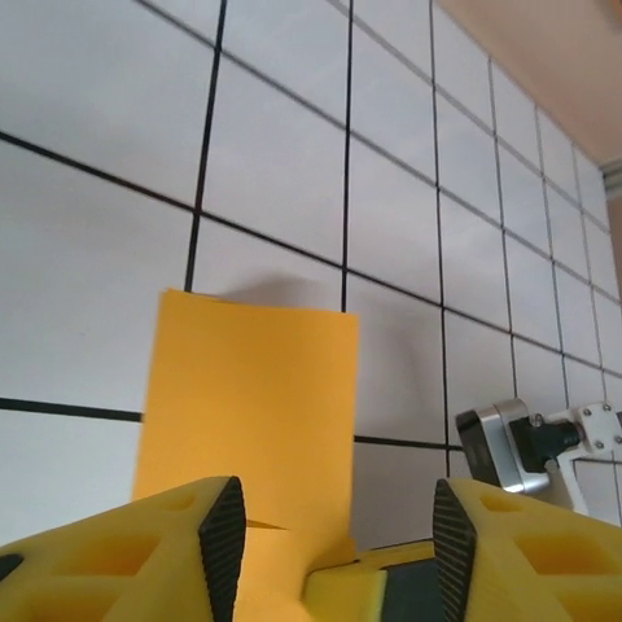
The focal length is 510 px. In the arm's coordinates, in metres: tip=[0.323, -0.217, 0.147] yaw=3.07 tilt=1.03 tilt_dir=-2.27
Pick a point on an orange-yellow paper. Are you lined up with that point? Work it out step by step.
Orange-yellow paper: at (252, 389)
Where the gripper would land, going straight down: (75, 488)
Gap right in the image ≈ 0.064 m
Gap up in the image ≈ 0.043 m
Image right, in the arm's axes = (cos(yaw), sin(yaw)) = (cos(3.07), sin(3.07)) = (-0.997, 0.072)
Image up, in the arm's axes = (-sin(yaw), cos(yaw)) = (-0.072, -0.997)
Move = gap right · image right + gap up · image up = 0.064 · (-0.997, 0.072) + 0.043 · (-0.072, -0.997) = (-0.067, -0.038) m
Target = tip + move = (0.323, -0.217) + (-0.067, -0.038) = (0.256, -0.255) m
Length of the move = √((-0.067)² + (-0.038)²) = 0.077 m
Lined up (within 0.02 m)? 0.077 ≥ 0.02, so no
